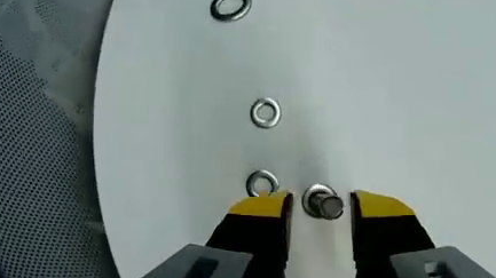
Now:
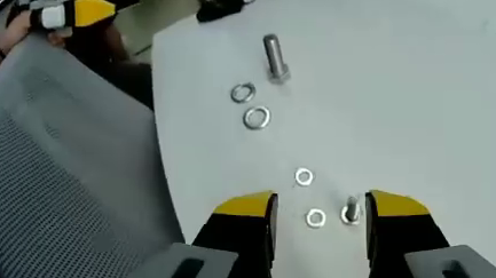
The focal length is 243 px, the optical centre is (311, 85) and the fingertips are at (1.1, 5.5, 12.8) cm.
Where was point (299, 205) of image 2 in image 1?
[247, 157]
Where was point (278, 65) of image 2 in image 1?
out of view
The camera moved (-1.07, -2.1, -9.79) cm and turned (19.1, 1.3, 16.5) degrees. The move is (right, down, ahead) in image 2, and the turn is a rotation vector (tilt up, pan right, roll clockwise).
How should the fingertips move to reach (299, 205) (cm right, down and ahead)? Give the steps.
In image 1: (247, 157)
Lens distortion: too large to triangulate
Depth by eye: about 21.4 cm
Right of the camera: about -1.2 cm
Down from the camera: about 11.6 cm
From the fingertips = (right, down, depth) - fingertips = (-1.2, 11.6, 21.4) - (1.1, 5.5, 12.8) = (-2.3, 6.1, 8.6) cm
Between the fingers? no
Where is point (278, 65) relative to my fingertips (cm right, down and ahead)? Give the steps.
In image 1: out of view, so can't triangulate
Depth by eye: about 31.6 cm
Right of the camera = (x - centre x) * depth / focal length = (278 - 311) * 31.6 / 243 = -4.3 cm
Down from the camera = (y - centre y) * depth / focal length = (65 - 85) * 31.6 / 243 = -2.6 cm
From the fingertips = (right, down, depth) - fingertips = (-4.3, -2.6, 31.6) - (1.1, 5.5, 12.8) = (-5.4, -8.1, 18.8) cm
Between the fingers? no
